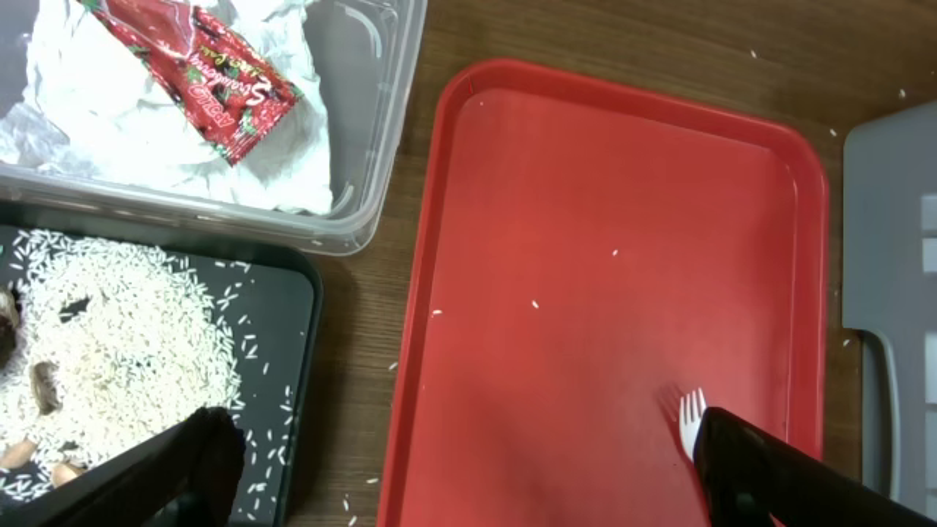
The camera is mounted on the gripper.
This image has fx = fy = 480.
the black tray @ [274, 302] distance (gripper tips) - 223 millimeters.
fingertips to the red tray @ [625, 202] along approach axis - 252 millimeters.
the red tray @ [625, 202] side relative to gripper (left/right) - Right.
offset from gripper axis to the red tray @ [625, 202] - Right: 111 millimeters and down: 36 millimeters.
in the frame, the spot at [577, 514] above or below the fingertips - Below.
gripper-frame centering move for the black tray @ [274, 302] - Left: 117 millimeters and down: 73 millimeters.
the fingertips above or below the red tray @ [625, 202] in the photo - Below.
